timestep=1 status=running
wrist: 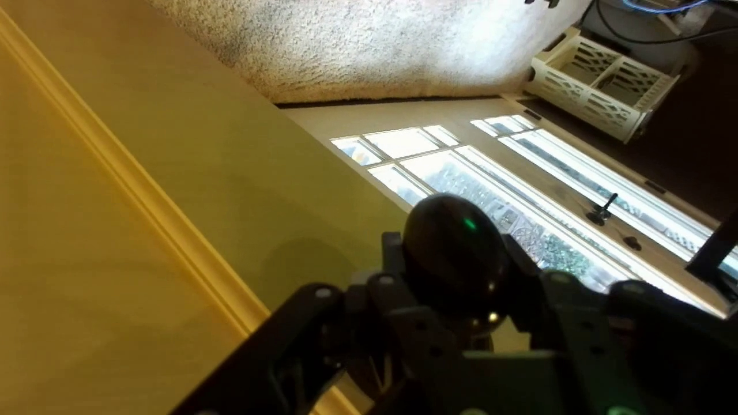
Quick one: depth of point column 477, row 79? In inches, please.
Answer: approx. 81 in
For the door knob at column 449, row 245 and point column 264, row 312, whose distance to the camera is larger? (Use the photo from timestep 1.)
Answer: point column 264, row 312
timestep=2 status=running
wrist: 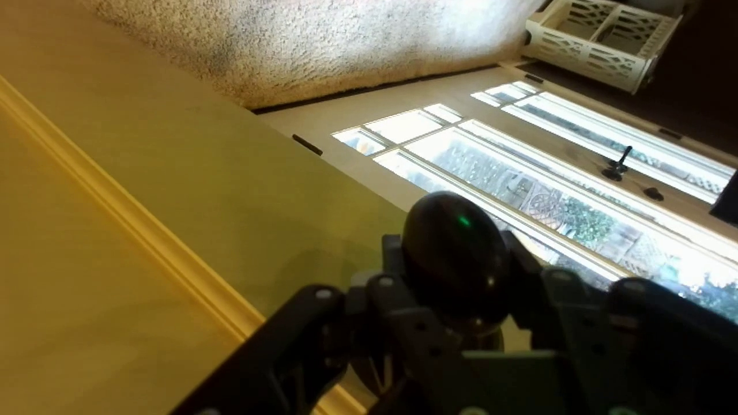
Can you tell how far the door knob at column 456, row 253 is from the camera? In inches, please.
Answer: approx. 5 in
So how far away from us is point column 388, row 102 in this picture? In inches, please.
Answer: approx. 59 in
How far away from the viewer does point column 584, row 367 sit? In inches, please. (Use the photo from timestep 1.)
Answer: approx. 3 in
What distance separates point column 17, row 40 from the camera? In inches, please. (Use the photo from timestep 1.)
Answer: approx. 11 in
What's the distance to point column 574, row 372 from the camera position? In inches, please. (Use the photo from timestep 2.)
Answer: approx. 3 in
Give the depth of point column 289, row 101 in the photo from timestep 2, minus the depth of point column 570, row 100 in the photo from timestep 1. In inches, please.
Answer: -39 in
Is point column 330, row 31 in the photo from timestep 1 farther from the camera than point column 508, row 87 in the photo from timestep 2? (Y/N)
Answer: N
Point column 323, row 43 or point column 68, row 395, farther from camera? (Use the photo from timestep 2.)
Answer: point column 323, row 43
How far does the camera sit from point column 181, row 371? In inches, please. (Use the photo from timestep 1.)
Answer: approx. 6 in
